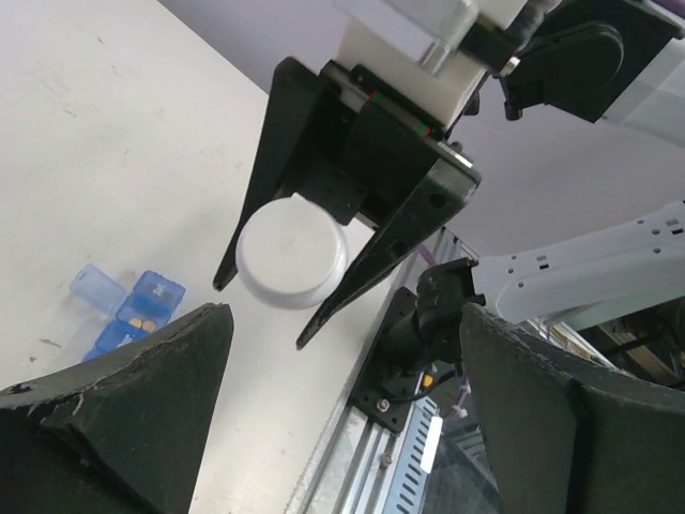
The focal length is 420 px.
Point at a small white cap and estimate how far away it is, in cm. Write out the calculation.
Position in the image: (291, 254)
Opposite edges: (252, 216), (330, 294)
Size in the image = sqrt((330 - 252)**2 + (294 - 216)**2) = 110 px
True size ~ 4.6 cm
Distance from the camera = focal length * true size / size in the image = 420 * 4.6 / 110 = 17.6 cm
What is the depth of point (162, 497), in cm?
9.6
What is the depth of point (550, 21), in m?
0.211
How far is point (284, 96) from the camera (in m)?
0.185
